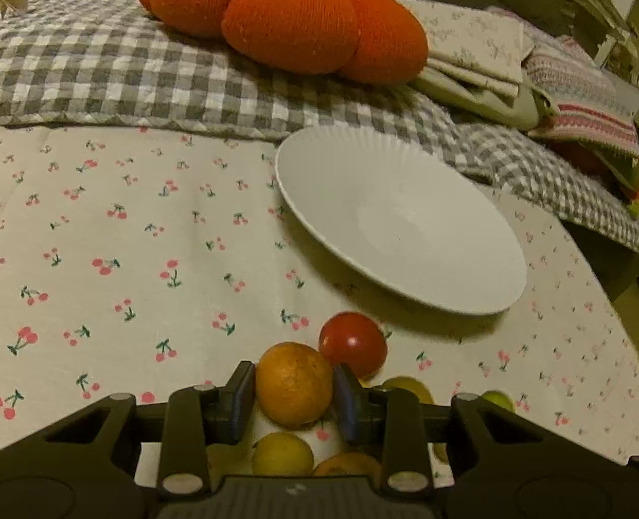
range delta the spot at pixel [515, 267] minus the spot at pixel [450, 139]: -154 millimetres
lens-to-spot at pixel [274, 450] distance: 140 millimetres
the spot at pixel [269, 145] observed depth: 335 millimetres
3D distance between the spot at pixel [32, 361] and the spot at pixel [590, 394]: 405 millimetres
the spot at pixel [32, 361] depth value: 142 millimetres
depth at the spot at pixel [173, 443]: 70 millimetres
